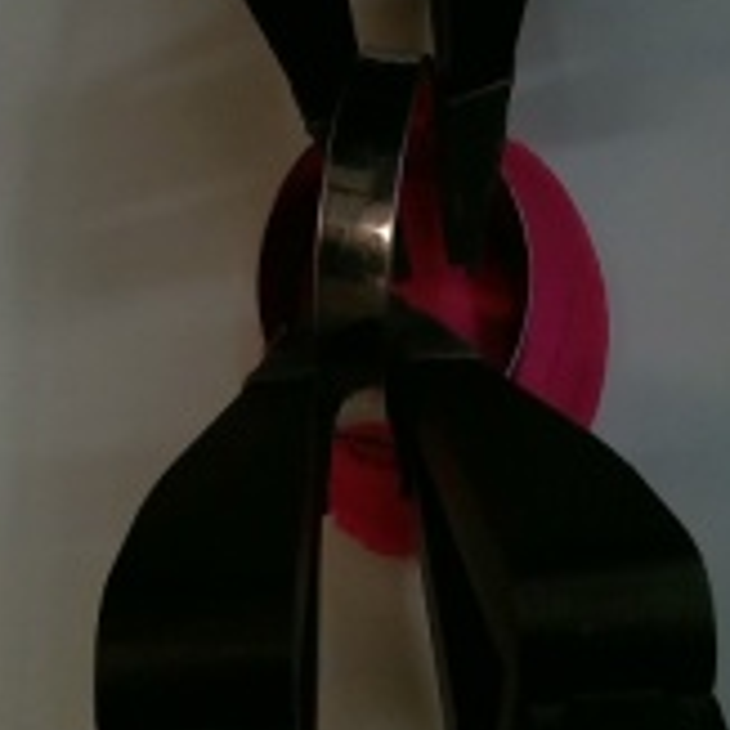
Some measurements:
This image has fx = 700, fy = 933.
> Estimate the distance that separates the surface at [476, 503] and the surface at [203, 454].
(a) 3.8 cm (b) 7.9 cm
(a)
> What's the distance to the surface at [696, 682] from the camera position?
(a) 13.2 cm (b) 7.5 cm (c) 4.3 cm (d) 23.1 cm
(b)
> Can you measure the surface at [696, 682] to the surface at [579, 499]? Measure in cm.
1.8 cm
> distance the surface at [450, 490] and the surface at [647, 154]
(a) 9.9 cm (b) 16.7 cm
(a)
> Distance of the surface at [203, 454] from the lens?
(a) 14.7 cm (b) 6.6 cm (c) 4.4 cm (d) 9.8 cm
(d)
